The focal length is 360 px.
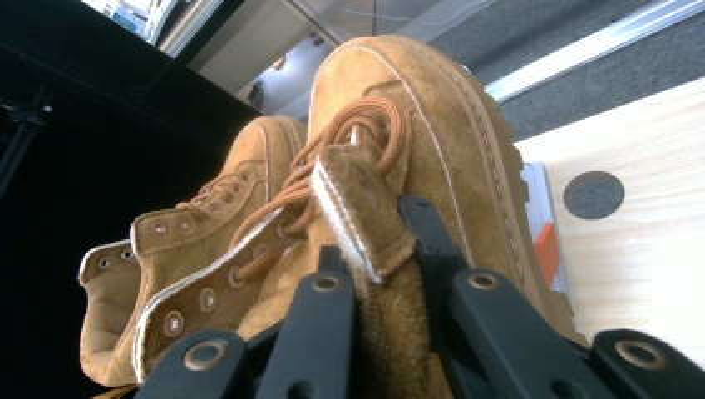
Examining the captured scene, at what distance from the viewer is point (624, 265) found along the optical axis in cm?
30.4

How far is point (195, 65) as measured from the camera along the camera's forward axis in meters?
2.01

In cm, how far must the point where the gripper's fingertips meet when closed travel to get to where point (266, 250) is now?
6.7

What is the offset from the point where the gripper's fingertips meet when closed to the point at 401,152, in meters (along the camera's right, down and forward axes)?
(0.009, -0.024, 0.021)

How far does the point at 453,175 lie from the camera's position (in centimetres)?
13.7

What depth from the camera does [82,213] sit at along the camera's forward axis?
1.29 m

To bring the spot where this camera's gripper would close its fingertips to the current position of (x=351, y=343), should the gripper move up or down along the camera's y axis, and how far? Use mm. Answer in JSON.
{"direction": "down", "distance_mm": 17}

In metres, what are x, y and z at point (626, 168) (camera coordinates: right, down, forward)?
(0.250, -0.028, 0.327)

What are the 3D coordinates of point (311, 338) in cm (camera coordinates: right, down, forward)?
(-0.7, 2.3, 5.9)

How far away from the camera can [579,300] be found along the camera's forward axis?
0.32m

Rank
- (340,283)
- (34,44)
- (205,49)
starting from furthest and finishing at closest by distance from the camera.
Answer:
(205,49) > (34,44) > (340,283)

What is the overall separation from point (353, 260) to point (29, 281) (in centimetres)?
154.6

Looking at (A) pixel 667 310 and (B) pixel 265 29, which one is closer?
(A) pixel 667 310

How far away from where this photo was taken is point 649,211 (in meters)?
0.30

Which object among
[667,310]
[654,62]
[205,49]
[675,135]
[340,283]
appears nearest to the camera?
[340,283]

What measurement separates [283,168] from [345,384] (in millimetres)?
294

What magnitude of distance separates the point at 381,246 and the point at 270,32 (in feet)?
6.18

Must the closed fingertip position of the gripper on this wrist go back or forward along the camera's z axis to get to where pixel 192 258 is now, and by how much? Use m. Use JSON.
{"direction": "forward", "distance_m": 0.121}

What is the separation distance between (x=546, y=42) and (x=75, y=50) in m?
1.55

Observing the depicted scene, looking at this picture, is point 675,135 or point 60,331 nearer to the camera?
point 675,135

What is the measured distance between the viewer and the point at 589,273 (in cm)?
32.0

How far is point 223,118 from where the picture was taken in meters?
1.53

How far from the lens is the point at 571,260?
33.3cm

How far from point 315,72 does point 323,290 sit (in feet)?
7.54

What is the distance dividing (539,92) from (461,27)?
490mm

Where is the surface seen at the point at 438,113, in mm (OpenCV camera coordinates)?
(36, -36, 151)

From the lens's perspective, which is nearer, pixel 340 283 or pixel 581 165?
pixel 340 283
